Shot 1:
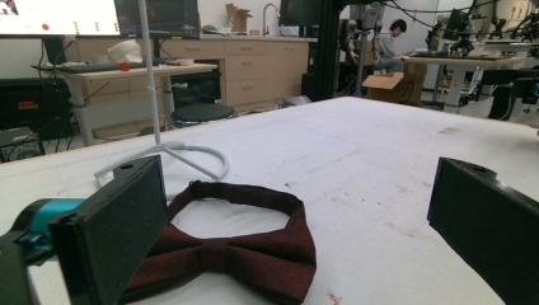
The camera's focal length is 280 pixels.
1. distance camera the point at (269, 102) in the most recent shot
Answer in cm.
351
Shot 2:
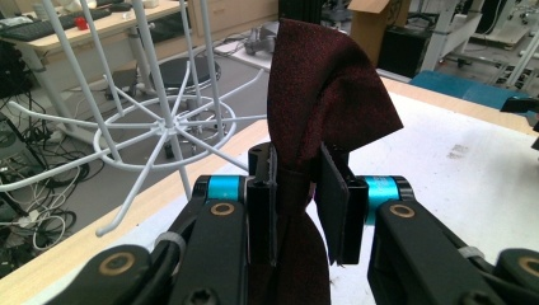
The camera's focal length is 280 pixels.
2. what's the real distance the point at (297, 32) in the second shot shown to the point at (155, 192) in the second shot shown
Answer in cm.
42
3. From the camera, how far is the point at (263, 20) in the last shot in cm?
333
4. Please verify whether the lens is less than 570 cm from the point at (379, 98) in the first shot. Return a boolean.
true
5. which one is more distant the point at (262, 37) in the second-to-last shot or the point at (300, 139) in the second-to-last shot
point at (262, 37) in the second-to-last shot
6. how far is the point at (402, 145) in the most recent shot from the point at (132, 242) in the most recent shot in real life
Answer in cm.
47
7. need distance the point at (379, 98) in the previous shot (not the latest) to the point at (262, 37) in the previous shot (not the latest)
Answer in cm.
154
